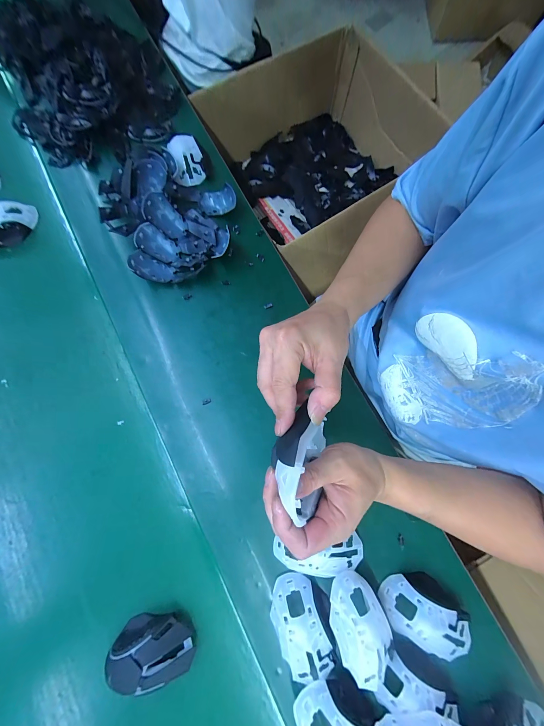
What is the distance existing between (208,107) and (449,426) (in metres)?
0.868

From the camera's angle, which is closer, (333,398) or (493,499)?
(333,398)

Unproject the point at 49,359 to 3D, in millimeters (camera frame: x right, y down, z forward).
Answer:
(-363, -5, 430)

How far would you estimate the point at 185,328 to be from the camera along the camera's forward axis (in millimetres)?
431

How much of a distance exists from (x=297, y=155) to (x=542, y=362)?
80.6 cm

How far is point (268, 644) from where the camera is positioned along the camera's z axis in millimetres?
344

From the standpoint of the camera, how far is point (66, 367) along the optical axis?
0.426 metres

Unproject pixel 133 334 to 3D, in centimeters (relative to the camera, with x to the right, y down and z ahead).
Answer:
(-22.6, -4.6, 42.9)

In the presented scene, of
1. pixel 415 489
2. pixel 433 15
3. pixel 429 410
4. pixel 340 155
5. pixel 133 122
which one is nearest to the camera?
pixel 415 489

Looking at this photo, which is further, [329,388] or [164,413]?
[164,413]

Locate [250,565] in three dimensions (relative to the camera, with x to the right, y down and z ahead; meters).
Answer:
(-0.030, 0.276, 0.359)

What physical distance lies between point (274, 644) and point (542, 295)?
19.03 inches

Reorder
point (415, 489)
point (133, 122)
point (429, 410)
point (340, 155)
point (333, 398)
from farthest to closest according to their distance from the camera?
point (340, 155) → point (133, 122) → point (429, 410) → point (415, 489) → point (333, 398)

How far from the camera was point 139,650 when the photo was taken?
32.2 centimetres

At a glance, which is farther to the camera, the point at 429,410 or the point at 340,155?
the point at 340,155

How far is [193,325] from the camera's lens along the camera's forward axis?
433 mm

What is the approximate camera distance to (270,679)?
13.27 inches

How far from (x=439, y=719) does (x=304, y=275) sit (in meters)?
0.650

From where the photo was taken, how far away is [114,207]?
458mm

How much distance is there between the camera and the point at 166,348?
0.423 meters

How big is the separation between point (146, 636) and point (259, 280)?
0.516 metres

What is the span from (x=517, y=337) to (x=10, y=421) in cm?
65.4

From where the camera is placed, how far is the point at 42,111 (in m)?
0.531
